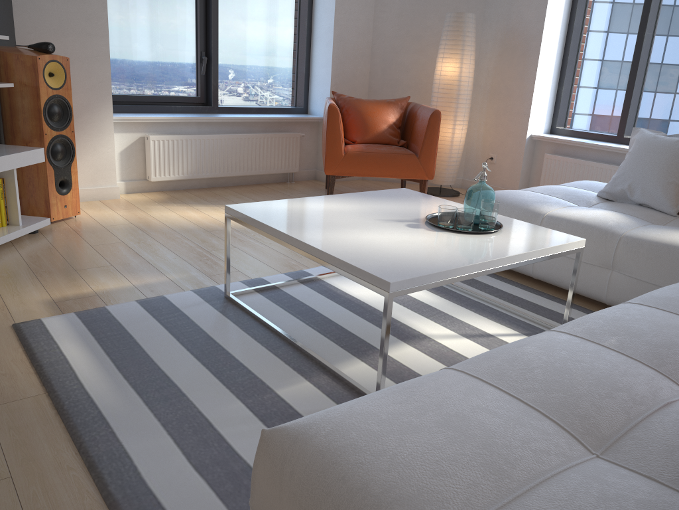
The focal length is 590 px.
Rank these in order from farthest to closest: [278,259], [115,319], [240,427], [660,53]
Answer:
[660,53] > [278,259] > [115,319] > [240,427]

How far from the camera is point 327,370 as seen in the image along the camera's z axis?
83.6 inches

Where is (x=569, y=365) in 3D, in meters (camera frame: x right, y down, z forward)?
(0.53, 0.25, 1.36)

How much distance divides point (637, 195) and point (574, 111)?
89.4 inches

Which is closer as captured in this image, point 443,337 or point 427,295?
point 443,337

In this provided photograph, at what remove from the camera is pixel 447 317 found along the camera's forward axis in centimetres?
265

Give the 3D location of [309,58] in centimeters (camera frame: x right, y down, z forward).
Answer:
(-28, -184, 553)

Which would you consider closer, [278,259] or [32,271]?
[32,271]

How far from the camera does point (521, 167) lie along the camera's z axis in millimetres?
5201

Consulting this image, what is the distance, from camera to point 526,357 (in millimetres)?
1394

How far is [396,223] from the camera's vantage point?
8.12 ft

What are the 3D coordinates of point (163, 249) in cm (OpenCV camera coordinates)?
(-101, -3, 337)

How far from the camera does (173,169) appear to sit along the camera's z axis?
15.4ft

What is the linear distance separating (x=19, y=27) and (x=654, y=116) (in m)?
4.67

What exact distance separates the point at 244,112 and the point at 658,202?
348cm

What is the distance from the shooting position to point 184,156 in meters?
4.73

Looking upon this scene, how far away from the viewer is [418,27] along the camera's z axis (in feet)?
17.7

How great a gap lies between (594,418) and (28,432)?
4.95 ft

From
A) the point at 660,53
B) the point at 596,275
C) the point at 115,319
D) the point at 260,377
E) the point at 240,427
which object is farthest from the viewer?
the point at 660,53

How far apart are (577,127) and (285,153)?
8.57 feet

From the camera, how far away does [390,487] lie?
0.94 meters

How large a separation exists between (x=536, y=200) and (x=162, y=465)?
240 centimetres

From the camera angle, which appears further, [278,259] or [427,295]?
[278,259]
